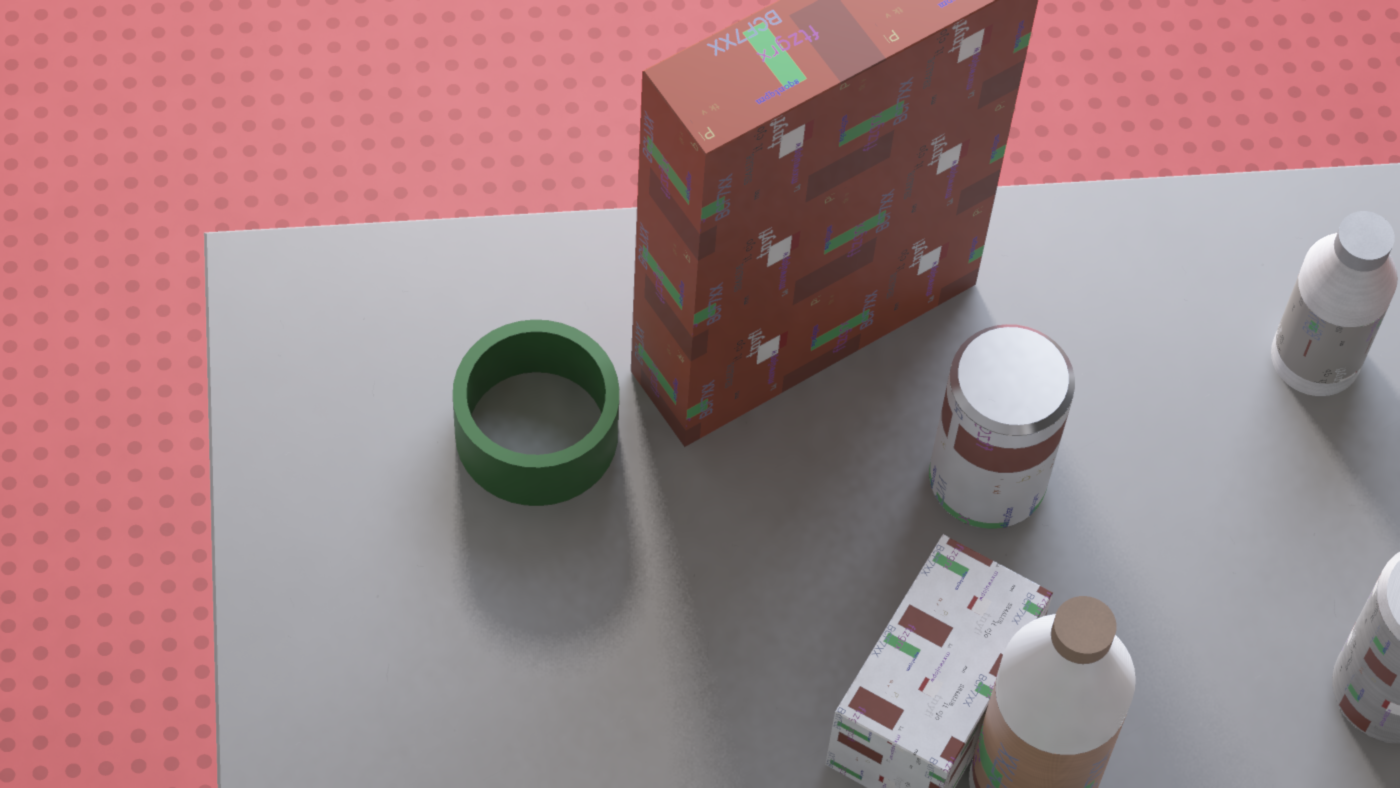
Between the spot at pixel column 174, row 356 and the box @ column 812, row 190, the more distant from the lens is the spot at pixel column 174, row 356.
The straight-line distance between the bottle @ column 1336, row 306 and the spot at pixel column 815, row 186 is 1 foot.
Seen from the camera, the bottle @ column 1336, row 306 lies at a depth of 6 feet.
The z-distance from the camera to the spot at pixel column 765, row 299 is 6 feet.
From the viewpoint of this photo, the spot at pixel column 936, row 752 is 6 feet away.
